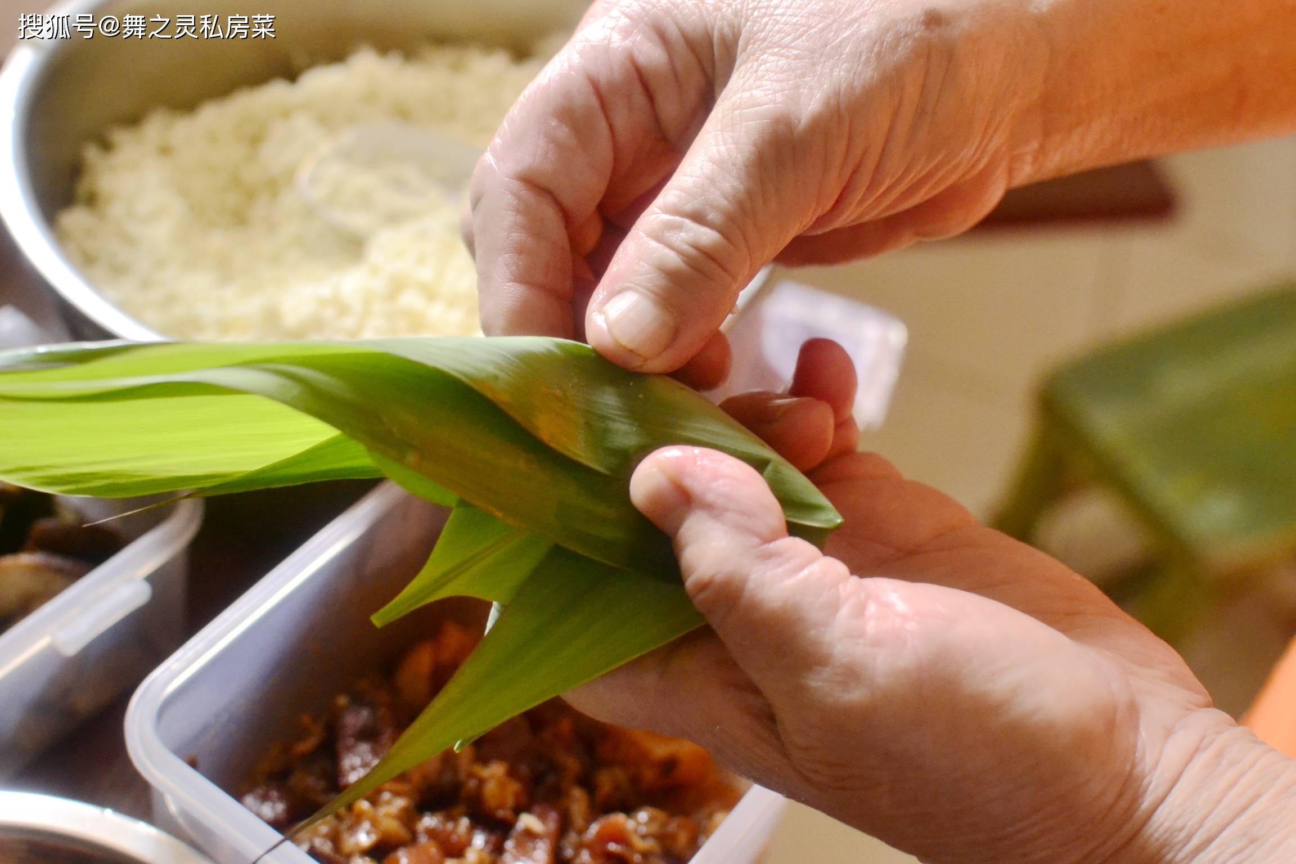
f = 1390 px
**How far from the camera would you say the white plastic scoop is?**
Roughly 66.7 cm from the viewpoint.

